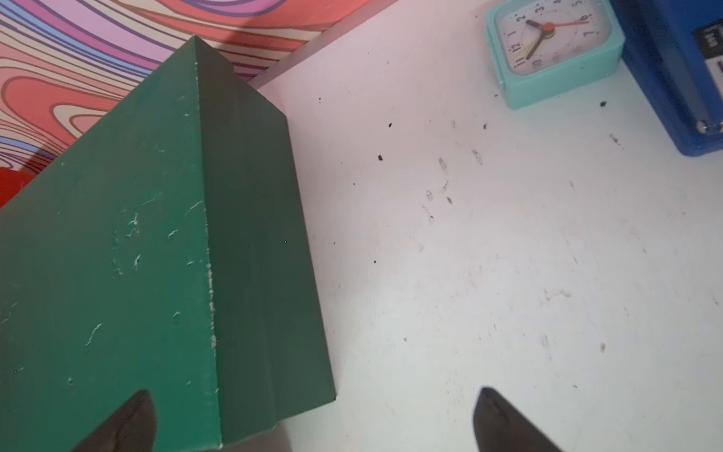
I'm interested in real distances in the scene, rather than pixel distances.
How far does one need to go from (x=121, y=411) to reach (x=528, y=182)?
0.242 m

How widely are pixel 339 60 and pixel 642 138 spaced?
0.237 metres

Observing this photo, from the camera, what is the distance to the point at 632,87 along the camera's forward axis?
0.232m

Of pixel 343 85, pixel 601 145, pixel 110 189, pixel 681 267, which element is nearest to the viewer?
pixel 681 267

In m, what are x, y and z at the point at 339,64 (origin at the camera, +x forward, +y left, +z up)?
(0.333, 0.024, 0.147)

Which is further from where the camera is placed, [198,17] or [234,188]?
[198,17]

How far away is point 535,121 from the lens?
24.9cm

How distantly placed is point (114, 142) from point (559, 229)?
1.103 ft

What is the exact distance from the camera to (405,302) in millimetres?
258

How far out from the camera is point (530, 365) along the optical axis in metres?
0.222

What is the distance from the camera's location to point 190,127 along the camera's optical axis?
22.4cm

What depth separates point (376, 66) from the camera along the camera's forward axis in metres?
0.314

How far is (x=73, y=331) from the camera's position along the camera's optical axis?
0.234 metres

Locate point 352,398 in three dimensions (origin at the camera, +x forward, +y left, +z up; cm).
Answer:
(25.8, 0.9, -11.6)

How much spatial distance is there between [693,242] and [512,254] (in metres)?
0.083

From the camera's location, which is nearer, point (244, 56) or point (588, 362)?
point (588, 362)

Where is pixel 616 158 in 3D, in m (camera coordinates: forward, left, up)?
(0.227, -0.149, 0.038)

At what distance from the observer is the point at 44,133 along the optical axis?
422 millimetres

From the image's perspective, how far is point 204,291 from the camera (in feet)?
0.608

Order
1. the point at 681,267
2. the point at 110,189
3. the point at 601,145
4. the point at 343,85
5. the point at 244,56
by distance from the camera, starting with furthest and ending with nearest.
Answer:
1. the point at 244,56
2. the point at 343,85
3. the point at 110,189
4. the point at 601,145
5. the point at 681,267

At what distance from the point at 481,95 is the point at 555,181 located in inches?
3.10

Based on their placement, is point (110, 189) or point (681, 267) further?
point (110, 189)

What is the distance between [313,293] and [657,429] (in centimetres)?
20.4
